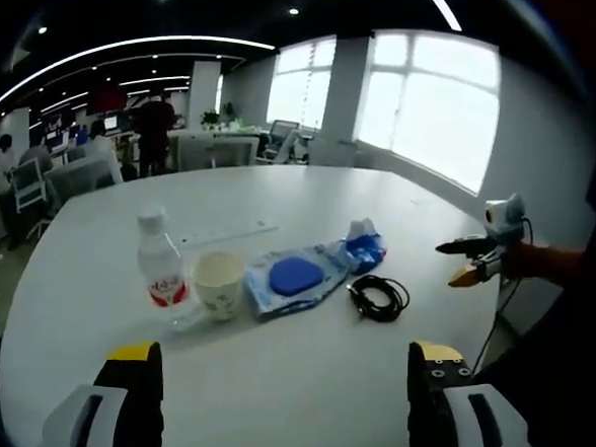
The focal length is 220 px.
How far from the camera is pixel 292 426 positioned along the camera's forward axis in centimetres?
16.4

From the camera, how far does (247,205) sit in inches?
25.17

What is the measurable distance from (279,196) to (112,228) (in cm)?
55.1

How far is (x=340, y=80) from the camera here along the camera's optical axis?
8.952 feet

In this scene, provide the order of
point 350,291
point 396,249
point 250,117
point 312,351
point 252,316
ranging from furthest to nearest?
1. point 250,117
2. point 396,249
3. point 350,291
4. point 252,316
5. point 312,351

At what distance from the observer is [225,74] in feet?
16.771

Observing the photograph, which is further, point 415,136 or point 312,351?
point 415,136

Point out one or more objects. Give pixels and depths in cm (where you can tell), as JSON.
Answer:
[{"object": "thin white strip", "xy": [229, 232], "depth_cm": 49.8}, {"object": "paper cup", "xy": [219, 283]}, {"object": "blue tissue pack", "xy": [364, 248], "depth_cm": 46.0}, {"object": "coiled black cable", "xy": [378, 296]}, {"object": "clear water bottle", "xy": [161, 261]}, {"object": "plastic bag", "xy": [290, 279], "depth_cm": 36.2}]

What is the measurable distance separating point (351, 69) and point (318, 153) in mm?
2117

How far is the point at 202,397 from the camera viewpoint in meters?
0.177

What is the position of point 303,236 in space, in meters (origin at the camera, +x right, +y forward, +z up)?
(0.013, 0.520, -0.032)

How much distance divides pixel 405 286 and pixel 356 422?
302 millimetres

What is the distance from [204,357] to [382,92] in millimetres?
3120

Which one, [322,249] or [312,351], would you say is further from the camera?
[322,249]

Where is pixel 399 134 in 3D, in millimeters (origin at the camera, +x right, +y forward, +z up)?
(1243, 2278, 1123)

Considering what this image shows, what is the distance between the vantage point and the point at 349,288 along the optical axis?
37.3 cm

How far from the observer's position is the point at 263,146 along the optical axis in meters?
3.040

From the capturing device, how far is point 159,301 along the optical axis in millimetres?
211
